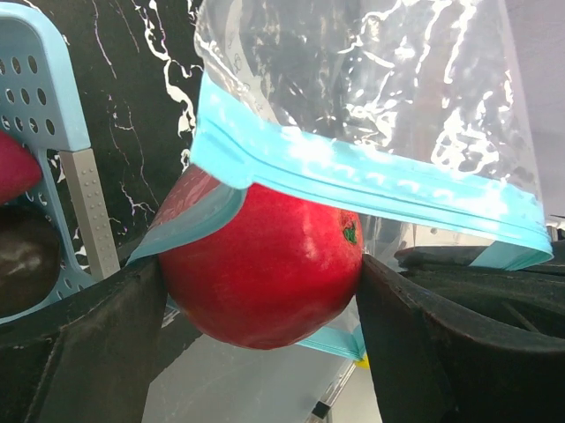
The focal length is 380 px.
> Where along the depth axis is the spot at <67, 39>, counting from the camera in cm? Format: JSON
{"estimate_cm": 25}
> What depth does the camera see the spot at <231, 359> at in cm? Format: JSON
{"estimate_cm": 48}
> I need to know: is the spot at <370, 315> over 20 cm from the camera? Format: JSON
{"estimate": false}
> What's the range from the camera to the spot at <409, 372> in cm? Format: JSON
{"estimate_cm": 9}
